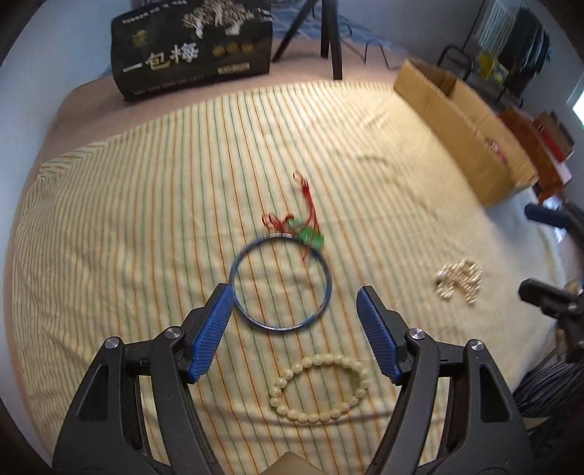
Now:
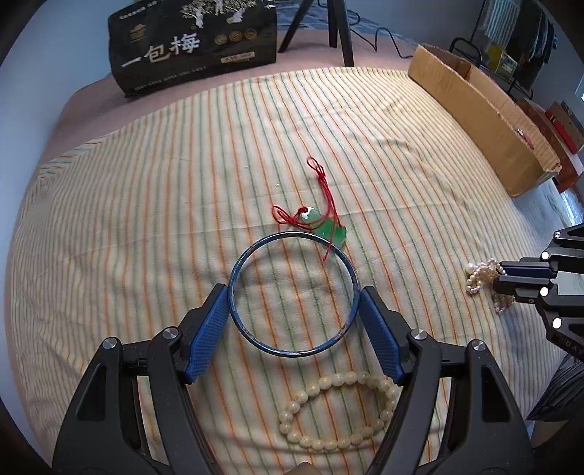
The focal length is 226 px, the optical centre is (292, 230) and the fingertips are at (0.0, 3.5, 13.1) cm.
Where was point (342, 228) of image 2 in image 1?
[321, 234]
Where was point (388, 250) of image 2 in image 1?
[361, 253]
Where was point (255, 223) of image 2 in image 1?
[249, 228]
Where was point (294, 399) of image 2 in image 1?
[282, 375]
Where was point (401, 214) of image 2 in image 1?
[374, 222]
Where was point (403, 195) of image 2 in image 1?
[377, 206]
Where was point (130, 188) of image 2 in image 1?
[136, 193]
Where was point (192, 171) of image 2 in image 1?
[194, 180]
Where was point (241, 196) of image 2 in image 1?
[237, 204]
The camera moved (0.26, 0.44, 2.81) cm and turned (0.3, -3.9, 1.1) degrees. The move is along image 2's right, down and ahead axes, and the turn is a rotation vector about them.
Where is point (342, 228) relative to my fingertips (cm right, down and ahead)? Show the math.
Match in image 1: (321, 234)
Lens distortion: small
Corrected for the turn = (321, 234) rotated by (-0.3, 3.9, -1.1) degrees = (337, 235)
Shift in y = 235 − 228 = 7 px, too small to triangulate
Depth ≈ 14.1 cm
Right of the camera = (x − centre x) × depth ÷ focal length = (342 − 292) × 14.1 ÷ 226 = 3.1 cm
Down from the camera = (y − centre y) × depth ÷ focal length = (228 − 230) × 14.1 ÷ 226 = -0.1 cm
From the fingertips = (right, down, depth) − fingertips = (3.1, -0.1, 14.1) − (0.0, 3.5, 13.1) = (3.1, -3.6, 1.0) cm
Is that point where the fingertips would close? no
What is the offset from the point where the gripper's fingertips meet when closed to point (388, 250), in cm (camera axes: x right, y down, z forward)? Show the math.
Match in image 1: (361, 253)
Lens distortion: small
Corrected for the turn = (361, 253) rotated by (-0.3, 3.9, -1.1) degrees = (379, 253)
Shift in x = 379 − 388 = -9 px, too small to triangulate
Depth ≈ 13.6 cm
Right of the camera ≈ 6.2 cm
Down from the camera ≈ 1.3 cm
From the fingertips = (right, down, depth) − fingertips = (6.2, 1.3, 13.6) − (0.0, 3.5, 13.1) = (6.2, -2.2, 0.5) cm
Is that point where the fingertips would close? no
